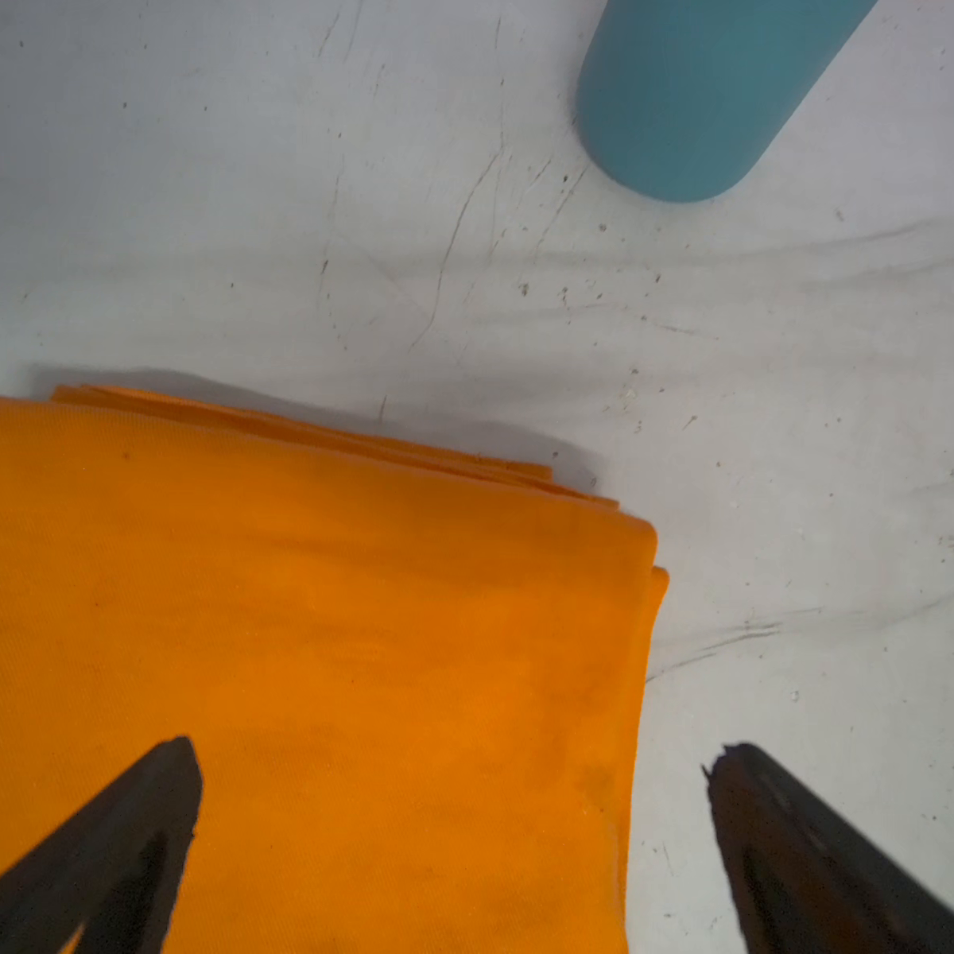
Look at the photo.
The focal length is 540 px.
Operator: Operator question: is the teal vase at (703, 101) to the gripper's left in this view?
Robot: no
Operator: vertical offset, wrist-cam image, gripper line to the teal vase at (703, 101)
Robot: up: 11.6 cm
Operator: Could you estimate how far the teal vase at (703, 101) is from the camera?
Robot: approximately 21.8 cm
